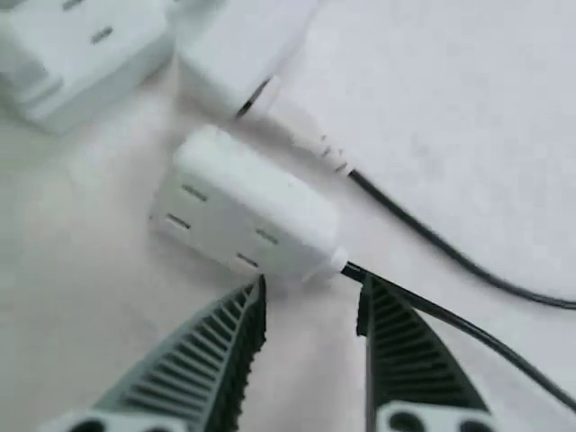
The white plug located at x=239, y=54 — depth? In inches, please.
4.1 in

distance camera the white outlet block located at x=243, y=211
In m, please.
0.105 m

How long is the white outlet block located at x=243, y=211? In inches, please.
2.2 in

